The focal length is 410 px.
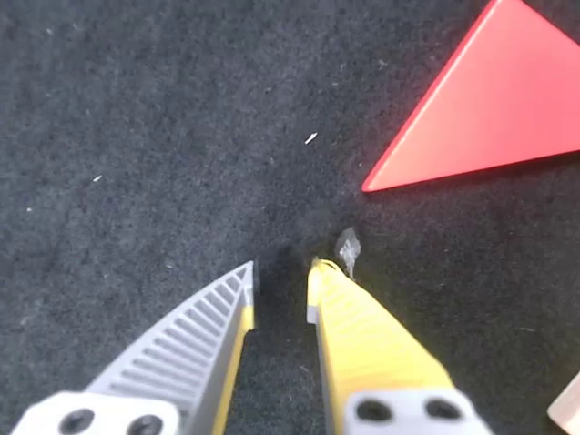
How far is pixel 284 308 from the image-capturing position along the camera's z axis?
136mm

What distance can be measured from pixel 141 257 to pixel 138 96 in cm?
5.0

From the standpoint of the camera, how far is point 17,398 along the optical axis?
0.455ft

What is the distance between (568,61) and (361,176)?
0.213 ft

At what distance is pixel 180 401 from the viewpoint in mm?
77

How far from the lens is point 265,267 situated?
0.438 feet

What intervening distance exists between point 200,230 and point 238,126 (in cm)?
3.5

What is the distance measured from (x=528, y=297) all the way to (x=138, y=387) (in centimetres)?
12.1

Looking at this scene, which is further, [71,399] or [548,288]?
[548,288]

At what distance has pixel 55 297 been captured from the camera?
0.438 feet

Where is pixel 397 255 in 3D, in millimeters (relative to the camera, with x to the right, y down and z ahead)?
(34, 12, 134)

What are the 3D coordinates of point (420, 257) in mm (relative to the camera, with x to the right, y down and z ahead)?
(42, 13, 135)

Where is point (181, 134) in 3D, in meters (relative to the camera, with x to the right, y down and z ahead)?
(-0.033, -0.026, 0.127)

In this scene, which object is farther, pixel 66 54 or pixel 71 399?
pixel 66 54

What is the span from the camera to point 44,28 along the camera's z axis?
0.121 meters

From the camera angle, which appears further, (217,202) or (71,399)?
(217,202)

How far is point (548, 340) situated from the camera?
0.140m

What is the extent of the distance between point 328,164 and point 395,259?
0.038m

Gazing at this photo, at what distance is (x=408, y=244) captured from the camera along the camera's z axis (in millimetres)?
134

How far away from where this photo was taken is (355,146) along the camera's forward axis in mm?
128

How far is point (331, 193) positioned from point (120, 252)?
0.229ft
